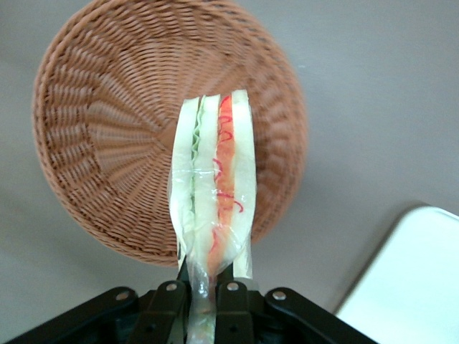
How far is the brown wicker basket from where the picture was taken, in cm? 31.9 centimetres
